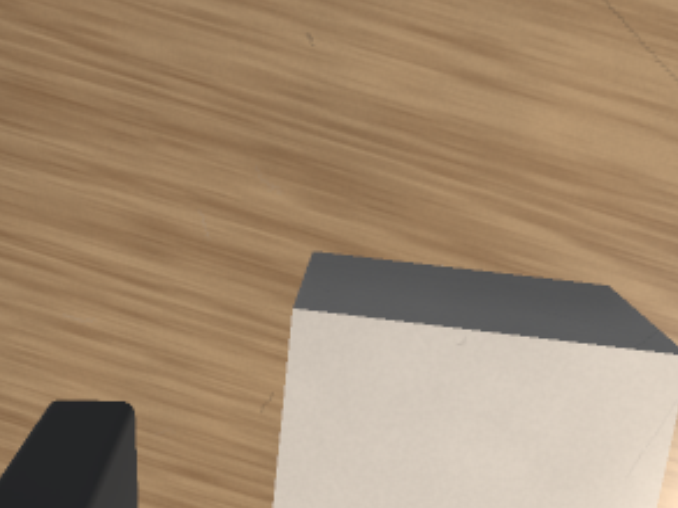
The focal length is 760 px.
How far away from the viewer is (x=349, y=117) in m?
0.135

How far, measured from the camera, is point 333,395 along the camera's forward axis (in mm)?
108

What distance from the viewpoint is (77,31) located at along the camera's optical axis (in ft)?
0.437

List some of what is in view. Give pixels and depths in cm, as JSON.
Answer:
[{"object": "block", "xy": [465, 462], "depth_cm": 10.9}]

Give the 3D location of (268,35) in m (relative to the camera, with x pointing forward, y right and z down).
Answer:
(0.132, -0.013, -0.038)

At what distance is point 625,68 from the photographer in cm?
13.1

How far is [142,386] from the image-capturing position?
0.148m

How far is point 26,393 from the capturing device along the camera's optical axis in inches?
5.89

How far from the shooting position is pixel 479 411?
10.8cm

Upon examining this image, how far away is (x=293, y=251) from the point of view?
5.54 inches
